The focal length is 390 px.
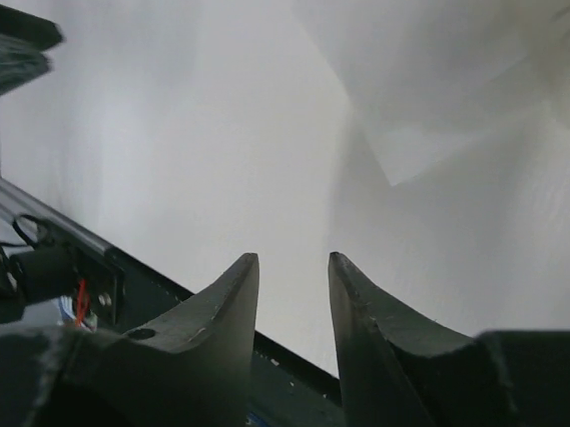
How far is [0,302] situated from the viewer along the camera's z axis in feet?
1.247

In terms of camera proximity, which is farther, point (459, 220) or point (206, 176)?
point (206, 176)

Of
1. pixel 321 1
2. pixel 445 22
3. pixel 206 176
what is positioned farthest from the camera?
pixel 206 176

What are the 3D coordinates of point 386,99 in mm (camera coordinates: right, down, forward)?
(57, -65, 221)

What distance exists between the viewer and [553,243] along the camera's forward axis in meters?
0.180

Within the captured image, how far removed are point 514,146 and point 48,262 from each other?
46.4 centimetres

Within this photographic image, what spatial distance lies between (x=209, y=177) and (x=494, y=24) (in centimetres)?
22.3

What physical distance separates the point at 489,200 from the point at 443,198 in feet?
0.075

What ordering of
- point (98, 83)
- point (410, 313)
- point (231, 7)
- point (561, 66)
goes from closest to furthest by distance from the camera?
point (410, 313)
point (561, 66)
point (231, 7)
point (98, 83)

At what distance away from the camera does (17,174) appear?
0.591 metres

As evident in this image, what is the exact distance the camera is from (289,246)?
27.8 centimetres

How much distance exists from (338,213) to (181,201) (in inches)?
6.33

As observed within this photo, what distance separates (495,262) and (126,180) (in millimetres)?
345

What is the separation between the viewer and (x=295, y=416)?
28.5 cm

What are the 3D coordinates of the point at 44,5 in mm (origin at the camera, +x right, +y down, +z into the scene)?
(-283, -245, 464)

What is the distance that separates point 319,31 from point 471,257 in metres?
0.164

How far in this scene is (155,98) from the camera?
0.358 m

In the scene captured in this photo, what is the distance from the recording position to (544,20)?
17.2 centimetres

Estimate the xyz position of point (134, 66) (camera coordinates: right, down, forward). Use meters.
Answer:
(-0.142, -0.139, 0.371)

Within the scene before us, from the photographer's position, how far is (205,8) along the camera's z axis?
1.003 feet

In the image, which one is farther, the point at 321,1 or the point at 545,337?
the point at 321,1

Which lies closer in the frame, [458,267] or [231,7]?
[458,267]

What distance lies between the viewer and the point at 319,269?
26.4 centimetres
